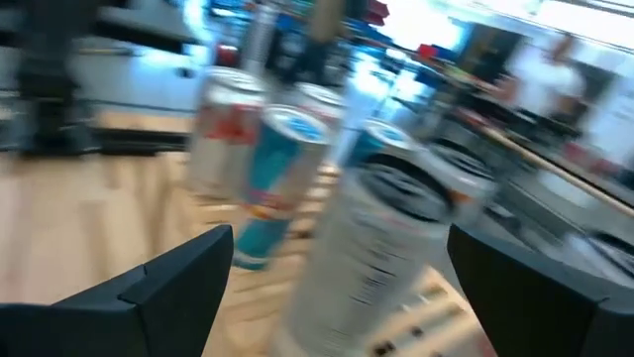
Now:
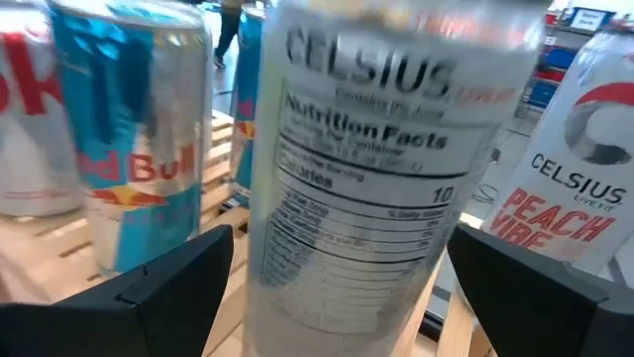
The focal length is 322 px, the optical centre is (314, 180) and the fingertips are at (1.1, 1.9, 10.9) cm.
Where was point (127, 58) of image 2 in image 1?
[285, 148]
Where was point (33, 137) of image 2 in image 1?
[225, 154]
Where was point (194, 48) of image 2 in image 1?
[319, 151]
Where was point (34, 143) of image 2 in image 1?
[223, 157]
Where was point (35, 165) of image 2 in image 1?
[217, 168]
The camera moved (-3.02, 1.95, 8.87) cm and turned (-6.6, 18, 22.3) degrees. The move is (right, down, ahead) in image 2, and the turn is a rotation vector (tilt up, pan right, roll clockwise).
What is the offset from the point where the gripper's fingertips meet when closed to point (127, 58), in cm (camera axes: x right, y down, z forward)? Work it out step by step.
Same point in image 1: (285, 148)
Lens distortion: small
Without the rotation = (285, 148) rotated by (6.6, -18, -22.3) degrees = (158, 142)
Disparity in y = 142 − 58 = 84 px
Pixels from centre = 142 − 180 = -38 px
Depth = (focal length × move down − pixels from centre × move ahead) / disparity = (322 × 1.95 − (-38) × 8.87) / 84 = (627.9 − (-337.06)) / 84 = 964.96 / 84 = 11.5 cm
Right of the camera = (x − centre x) × depth / focal length = (127 − 314) × 11.5 / 322 = -6.7 cm
Down from the camera = (y − centre y) × depth / focal length = (58 − 180) × 11.5 / 322 = -4.4 cm
From the fingertips = (right, down, depth) − fingertips = (-6.7, -4.4, 11.5) − (1.1, 1.9, 10.9) = (-7.8, -6.3, 0.6) cm
Between the fingers? no
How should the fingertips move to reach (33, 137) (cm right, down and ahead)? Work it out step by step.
Same point in image 1: (225, 154)
Lens distortion: small
Without the rotation = (225, 154) rotated by (6.6, -18, -22.3) degrees = (90, 174)
Disparity in x = 90 − 33 = 57 px
Pixels from centre = 90 − 314 = -224 px
Depth = (focal length × move right − pixels from centre × move ahead) / disparity = (322 × (-3.02) − (-224) × 8.87) / 57 = (-972.44 − (-1986.88)) / 57 = 1014.44 / 57 = 17.8 cm
Right of the camera ≈ -15.8 cm
Down from the camera ≈ -2.4 cm
From the fingertips = (right, down, depth) − fingertips = (-15.8, -2.4, 17.8) − (1.1, 1.9, 10.9) = (-16.9, -4.3, 6.9) cm
Between the fingers? no
